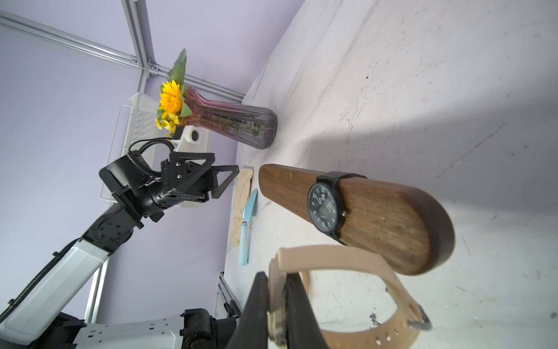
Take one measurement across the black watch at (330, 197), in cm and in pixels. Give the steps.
Physical size ≈ 5.0 cm
Edge pixels: (317, 229), (342, 172)
Size in pixels = √((342 − 317)² + (229 − 172)²) = 62 px
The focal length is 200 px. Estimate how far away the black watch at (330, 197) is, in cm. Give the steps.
Distance from the camera = focal length × physical size / size in pixels = 200 × 5.0 / 62 = 16.1 cm
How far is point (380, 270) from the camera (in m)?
0.095
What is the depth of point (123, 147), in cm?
68.4
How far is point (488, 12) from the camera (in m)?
0.157
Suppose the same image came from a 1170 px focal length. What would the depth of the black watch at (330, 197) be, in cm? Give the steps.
Distance from the camera = focal length × physical size / size in pixels = 1170 × 5.0 / 62 = 94.4 cm
